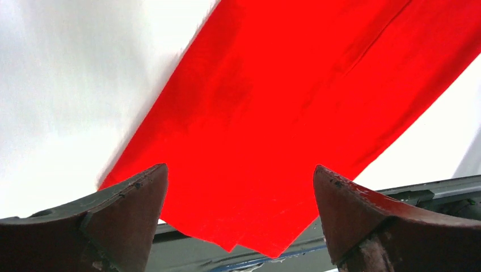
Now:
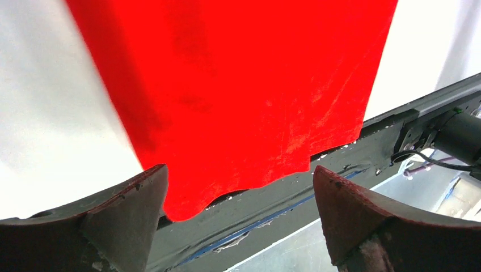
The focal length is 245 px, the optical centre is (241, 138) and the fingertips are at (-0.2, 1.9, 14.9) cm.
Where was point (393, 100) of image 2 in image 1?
[410, 177]
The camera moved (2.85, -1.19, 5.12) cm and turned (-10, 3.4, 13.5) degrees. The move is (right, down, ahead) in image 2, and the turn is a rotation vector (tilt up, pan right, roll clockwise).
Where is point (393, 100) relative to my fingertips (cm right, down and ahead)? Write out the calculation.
Match in image 1: (410, 177)
Lens distortion: small
Without the rotation = (410, 177) rotated by (10, -3.4, -13.5) degrees = (389, 96)
Disparity in x = 389 - 393 = -4 px, too small to triangulate
Depth ~ 28.4 cm
Right of the camera ~ 17.8 cm
Down from the camera ~ -4.5 cm
Offset = (right, down, depth) - fingertips = (17.8, -4.5, 28.4) - (-0.2, 1.9, 14.9) = (18.0, -6.4, 13.5) cm
Is that point where the fingertips would close? no
